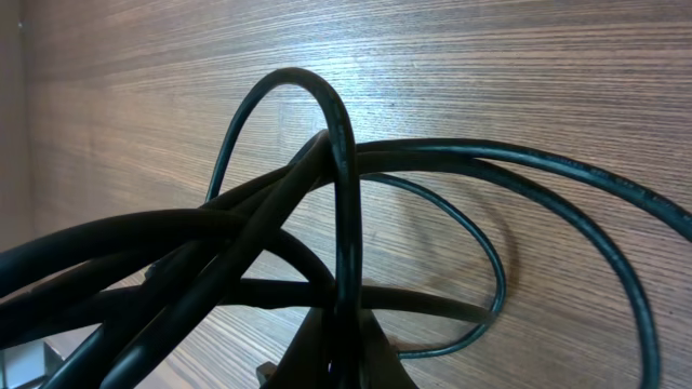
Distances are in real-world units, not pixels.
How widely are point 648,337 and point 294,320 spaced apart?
9.73 inches

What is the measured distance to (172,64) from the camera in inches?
15.00

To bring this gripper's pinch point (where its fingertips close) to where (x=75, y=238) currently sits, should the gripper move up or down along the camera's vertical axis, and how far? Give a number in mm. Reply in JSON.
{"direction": "up", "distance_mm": 27}

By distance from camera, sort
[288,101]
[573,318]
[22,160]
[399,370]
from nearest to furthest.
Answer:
[399,370]
[573,318]
[288,101]
[22,160]

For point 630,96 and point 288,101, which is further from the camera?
point 288,101

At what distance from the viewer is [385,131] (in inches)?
9.85

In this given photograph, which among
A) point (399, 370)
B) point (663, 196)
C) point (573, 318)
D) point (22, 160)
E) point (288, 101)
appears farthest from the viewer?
point (22, 160)

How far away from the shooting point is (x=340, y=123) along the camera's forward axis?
0.090 meters

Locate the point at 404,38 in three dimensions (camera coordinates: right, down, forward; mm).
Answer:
(42, -105, 236)

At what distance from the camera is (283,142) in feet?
0.995

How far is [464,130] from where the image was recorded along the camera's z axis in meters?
0.221

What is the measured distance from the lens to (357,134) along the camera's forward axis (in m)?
0.263

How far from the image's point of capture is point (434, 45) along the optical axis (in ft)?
0.740

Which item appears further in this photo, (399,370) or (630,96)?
(630,96)

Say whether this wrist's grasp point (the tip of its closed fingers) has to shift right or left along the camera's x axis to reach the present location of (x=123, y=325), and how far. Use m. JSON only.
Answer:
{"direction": "left", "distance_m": 0.043}

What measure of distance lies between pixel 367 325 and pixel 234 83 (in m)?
0.305

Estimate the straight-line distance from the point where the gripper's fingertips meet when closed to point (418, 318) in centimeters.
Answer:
17.3

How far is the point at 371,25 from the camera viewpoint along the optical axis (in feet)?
0.814

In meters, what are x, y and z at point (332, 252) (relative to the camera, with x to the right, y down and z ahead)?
(-0.008, 0.048, 0.285)

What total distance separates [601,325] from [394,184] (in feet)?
0.473

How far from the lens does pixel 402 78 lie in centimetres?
23.9

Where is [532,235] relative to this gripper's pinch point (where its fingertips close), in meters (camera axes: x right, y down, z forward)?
(0.112, -0.010, 0.110)

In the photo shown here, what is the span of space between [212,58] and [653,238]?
36.7cm

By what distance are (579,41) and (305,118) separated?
18.8 centimetres

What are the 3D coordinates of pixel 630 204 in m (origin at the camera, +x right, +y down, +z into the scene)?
(0.149, 0.006, 0.179)

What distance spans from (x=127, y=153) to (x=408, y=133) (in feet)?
1.268

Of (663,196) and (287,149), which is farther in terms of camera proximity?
(287,149)
